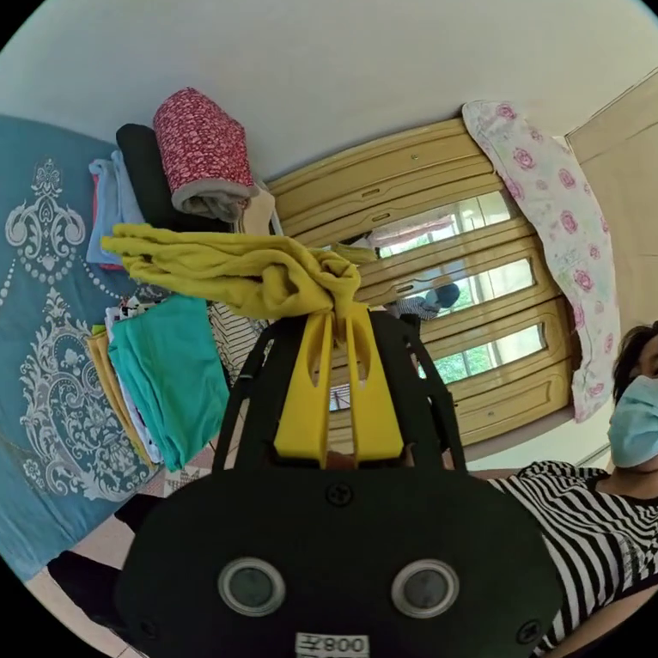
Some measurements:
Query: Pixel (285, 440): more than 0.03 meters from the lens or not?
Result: yes
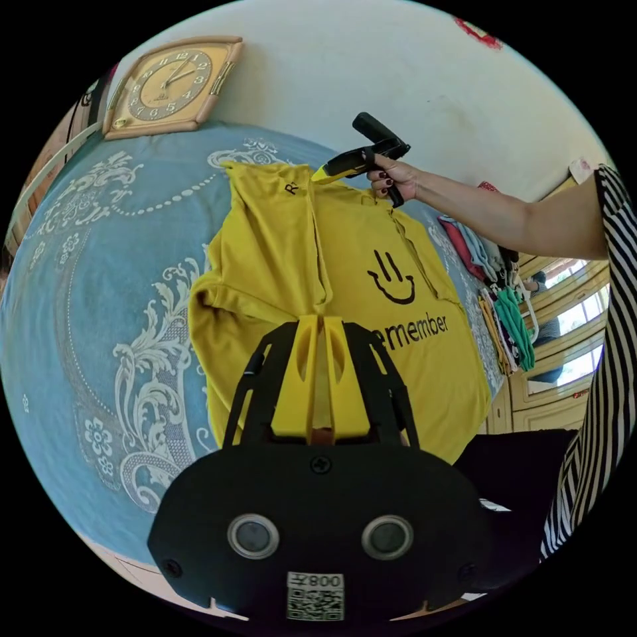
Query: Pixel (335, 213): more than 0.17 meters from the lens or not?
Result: yes
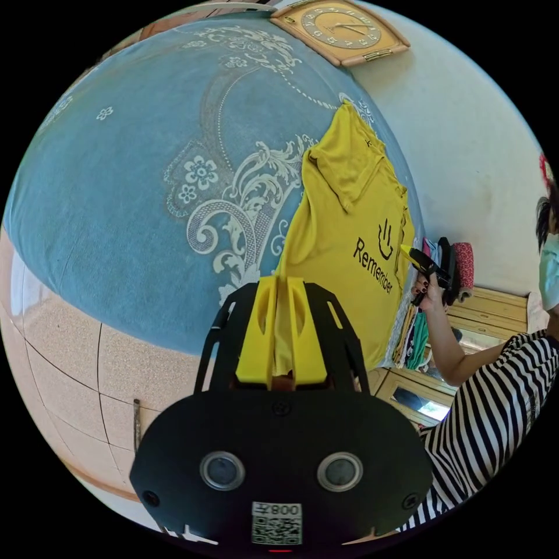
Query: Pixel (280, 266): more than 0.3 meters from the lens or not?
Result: no
